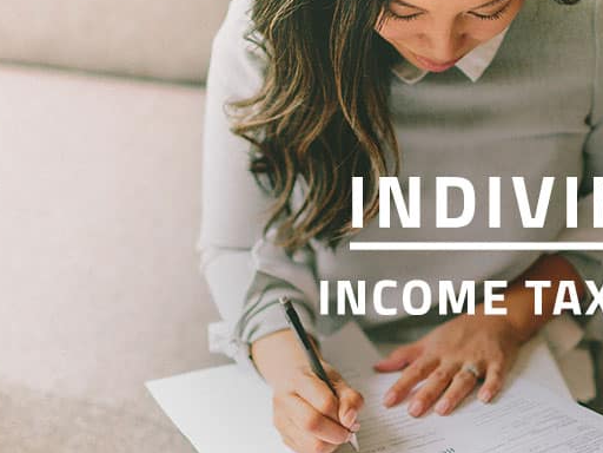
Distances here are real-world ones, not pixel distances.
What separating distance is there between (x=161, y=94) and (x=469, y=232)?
0.68 metres

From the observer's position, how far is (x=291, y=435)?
34.8 inches

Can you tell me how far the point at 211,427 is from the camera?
925mm

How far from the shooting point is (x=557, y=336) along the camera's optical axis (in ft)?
3.38

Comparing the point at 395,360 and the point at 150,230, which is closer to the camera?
the point at 395,360

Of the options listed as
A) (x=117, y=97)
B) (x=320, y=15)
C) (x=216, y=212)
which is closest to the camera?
(x=320, y=15)

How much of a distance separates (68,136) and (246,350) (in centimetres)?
57

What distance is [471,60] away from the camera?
96cm

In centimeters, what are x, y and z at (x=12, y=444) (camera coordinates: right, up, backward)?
(-29, -22, -109)

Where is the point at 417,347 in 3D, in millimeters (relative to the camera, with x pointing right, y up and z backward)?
(107, -111, -982)

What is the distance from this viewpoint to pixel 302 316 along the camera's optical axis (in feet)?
3.30

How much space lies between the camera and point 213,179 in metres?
1.03

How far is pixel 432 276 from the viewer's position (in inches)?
41.0

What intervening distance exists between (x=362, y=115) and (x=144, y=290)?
14.6 inches

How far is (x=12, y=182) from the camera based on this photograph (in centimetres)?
135

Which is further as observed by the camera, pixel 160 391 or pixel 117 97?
pixel 117 97

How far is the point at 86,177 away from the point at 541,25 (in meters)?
0.65

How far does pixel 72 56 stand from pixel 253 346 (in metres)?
0.75

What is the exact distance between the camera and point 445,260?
1.03 meters

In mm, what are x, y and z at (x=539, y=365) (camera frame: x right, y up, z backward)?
(219, -127, -978)

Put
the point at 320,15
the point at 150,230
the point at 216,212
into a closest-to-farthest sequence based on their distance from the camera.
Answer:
the point at 320,15, the point at 216,212, the point at 150,230

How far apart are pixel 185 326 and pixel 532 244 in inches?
14.9
